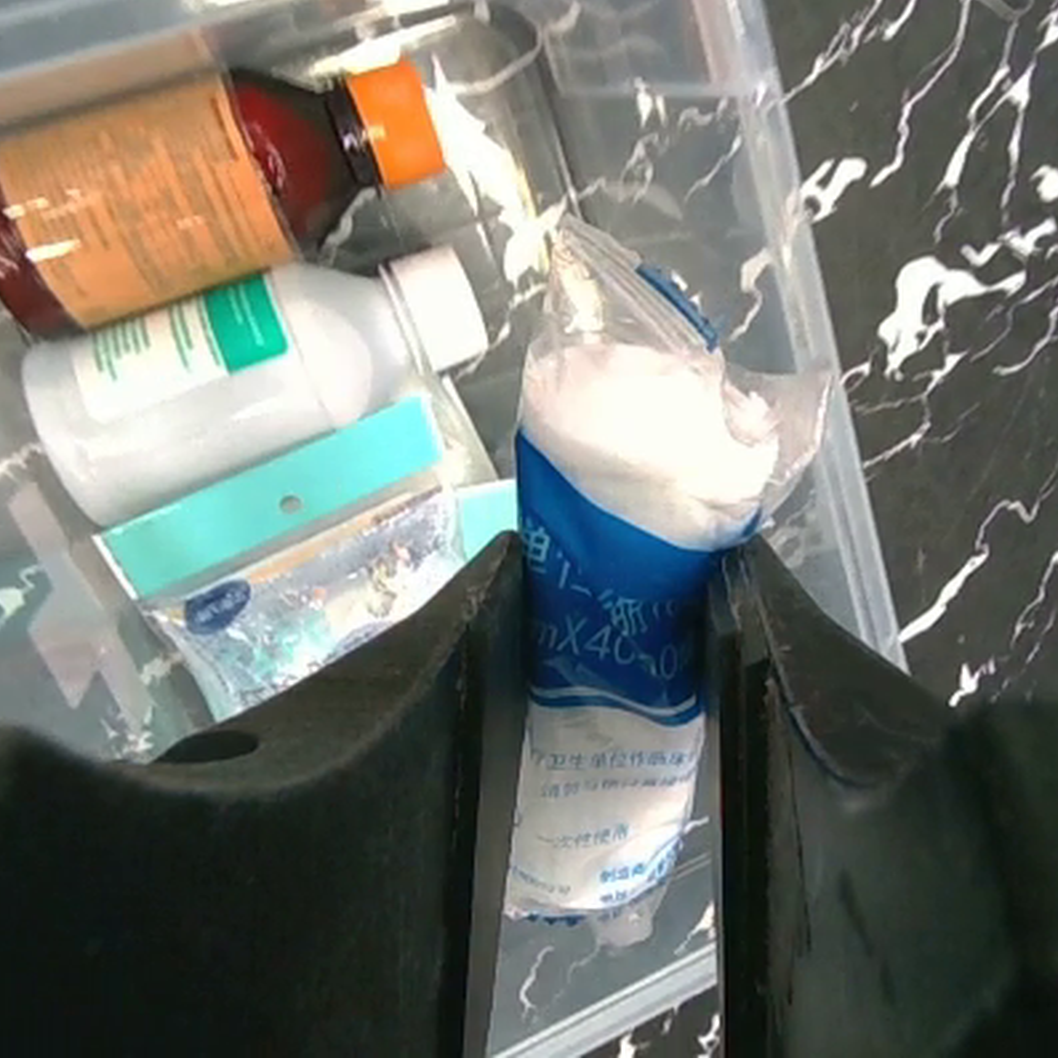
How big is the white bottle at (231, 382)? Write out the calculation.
Real size ≈ 9.9 cm
Edges: (47, 444), (476, 301)
Size in pixels = √((476 − 47)² + (444 − 301)²) = 452 px
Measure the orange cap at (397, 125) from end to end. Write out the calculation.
Real size ≈ 2.6 cm
Edges: (378, 67), (416, 181)
Size in pixels = √((416 − 378)² + (181 − 67)²) = 120 px
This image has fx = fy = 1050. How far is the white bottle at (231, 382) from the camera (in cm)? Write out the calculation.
Depth = focal length × real size / size in pixels = 1050 × 9.9 / 452 = 23.0 cm
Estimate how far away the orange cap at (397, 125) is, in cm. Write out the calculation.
Depth = focal length × real size / size in pixels = 1050 × 2.6 / 120 = 22.8 cm
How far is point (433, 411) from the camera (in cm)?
26.1
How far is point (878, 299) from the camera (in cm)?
33.7
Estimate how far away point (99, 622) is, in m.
0.282
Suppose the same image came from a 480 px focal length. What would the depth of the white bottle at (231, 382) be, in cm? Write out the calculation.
Depth = focal length × real size / size in pixels = 480 × 9.9 / 452 = 10.5 cm
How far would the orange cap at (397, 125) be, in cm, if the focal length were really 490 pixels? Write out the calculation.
Depth = focal length × real size / size in pixels = 490 × 2.6 / 120 = 10.6 cm
